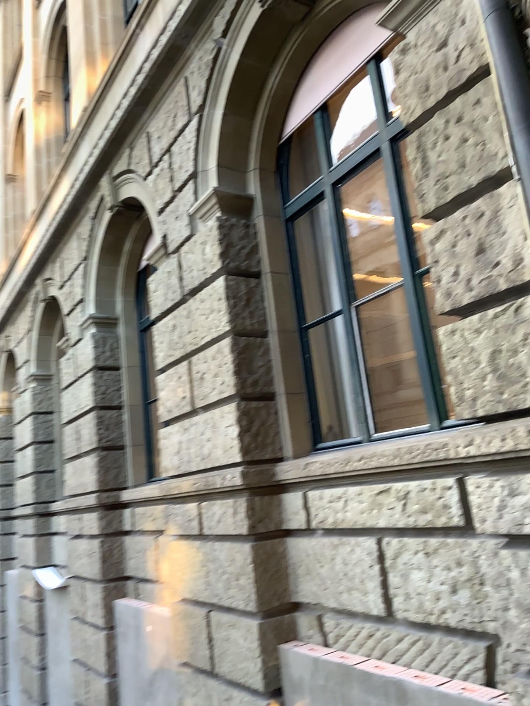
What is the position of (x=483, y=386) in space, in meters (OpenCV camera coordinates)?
(0.94, 0.18, 2.52)

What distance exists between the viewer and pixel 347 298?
428 centimetres

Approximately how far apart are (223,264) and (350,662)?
291 centimetres

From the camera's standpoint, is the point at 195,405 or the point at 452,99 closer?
the point at 452,99

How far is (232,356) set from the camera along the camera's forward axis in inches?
176

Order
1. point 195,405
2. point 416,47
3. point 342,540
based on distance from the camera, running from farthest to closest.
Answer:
1. point 195,405
2. point 342,540
3. point 416,47

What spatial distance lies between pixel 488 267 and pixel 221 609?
10.7ft

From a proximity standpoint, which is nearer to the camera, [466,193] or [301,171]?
[466,193]

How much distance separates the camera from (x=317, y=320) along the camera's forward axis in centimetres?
464

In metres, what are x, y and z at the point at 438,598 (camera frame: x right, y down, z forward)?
(0.91, 1.32, 3.05)

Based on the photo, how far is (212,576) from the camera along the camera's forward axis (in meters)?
4.52

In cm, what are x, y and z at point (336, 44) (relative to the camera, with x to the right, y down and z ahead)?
(59, -242, 471)

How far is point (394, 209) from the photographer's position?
3838 mm

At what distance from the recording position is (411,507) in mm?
3301

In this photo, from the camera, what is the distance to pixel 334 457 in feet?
12.4

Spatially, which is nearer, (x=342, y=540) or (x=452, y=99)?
(x=452, y=99)

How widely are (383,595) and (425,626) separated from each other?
34 centimetres

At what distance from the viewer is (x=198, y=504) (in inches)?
184

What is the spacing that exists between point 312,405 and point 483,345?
224 centimetres

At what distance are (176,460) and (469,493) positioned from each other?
9.12ft

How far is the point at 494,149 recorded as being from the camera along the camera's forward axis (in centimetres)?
254

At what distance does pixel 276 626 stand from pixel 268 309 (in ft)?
7.66

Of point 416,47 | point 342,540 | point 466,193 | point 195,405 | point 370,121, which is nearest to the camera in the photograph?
point 466,193
